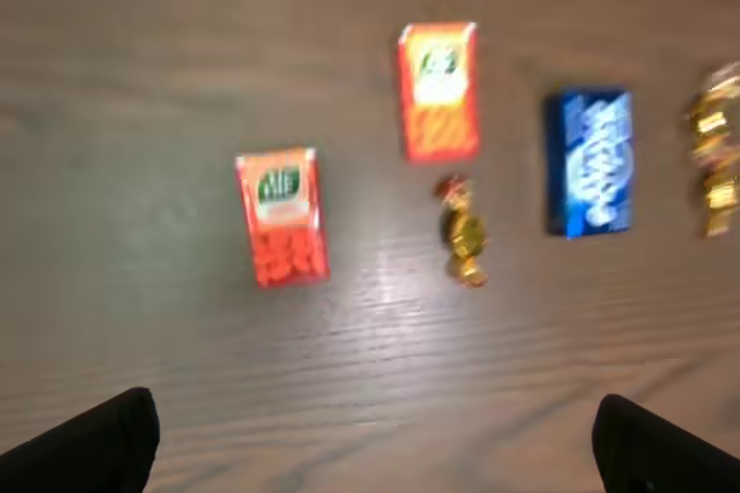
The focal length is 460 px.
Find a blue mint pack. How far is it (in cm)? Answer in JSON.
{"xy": [589, 112], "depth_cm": 24.1}
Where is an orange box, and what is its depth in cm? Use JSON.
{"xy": [436, 44], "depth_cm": 23.5}
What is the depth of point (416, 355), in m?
0.256
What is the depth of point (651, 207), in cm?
27.5
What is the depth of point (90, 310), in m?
0.220
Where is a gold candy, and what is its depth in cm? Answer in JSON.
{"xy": [464, 237], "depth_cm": 24.8}
